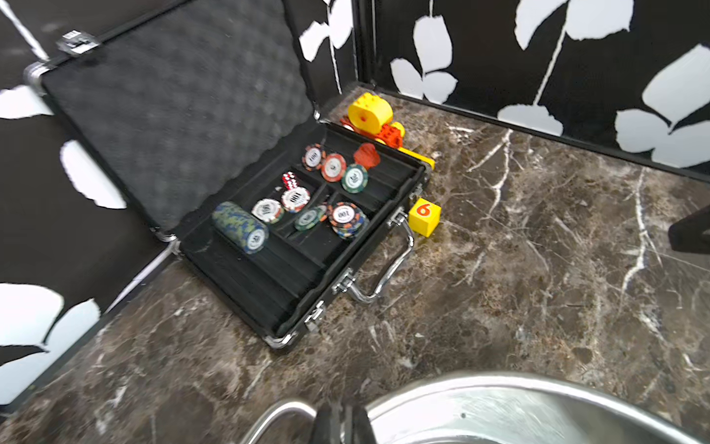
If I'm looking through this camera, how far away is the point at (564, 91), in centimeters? About 53.4 centimeters.
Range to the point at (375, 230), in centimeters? About 38.9 centimeters.
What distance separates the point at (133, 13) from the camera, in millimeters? About 338 millimeters.
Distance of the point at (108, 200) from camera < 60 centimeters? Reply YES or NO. YES.
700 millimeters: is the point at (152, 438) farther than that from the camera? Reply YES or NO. NO.
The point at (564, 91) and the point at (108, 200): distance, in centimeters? About 65.2 centimeters.
